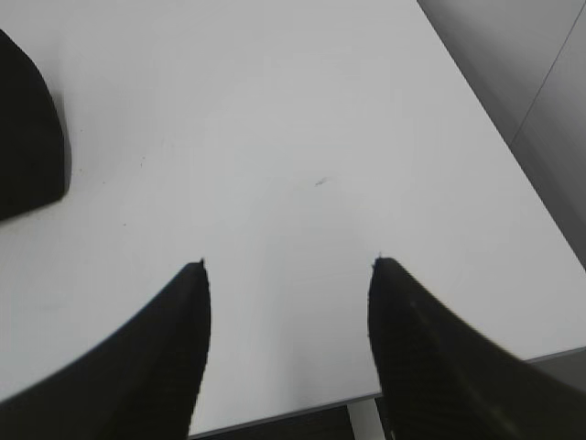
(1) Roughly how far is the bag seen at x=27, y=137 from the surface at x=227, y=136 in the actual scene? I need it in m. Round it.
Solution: 0.16
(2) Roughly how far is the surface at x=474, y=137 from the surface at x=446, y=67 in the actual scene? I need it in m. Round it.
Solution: 0.09
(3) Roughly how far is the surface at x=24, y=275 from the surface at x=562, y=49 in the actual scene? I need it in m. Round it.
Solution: 0.49
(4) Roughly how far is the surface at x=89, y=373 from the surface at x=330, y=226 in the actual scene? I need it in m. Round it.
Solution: 0.30
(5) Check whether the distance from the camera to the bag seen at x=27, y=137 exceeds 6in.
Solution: Yep.
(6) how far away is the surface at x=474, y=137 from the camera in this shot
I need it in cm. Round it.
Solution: 41
